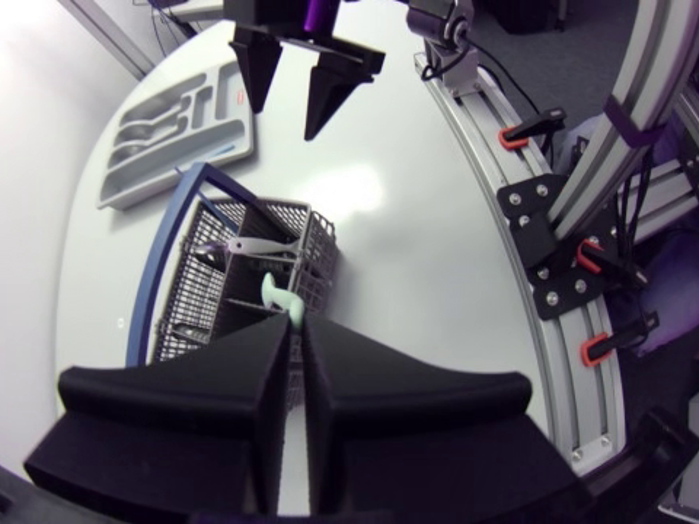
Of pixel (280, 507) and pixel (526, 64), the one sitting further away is pixel (526, 64).
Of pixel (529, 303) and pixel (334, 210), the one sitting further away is pixel (334, 210).
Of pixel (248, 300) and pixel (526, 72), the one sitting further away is pixel (526, 72).
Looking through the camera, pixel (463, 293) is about 0.374 m away.
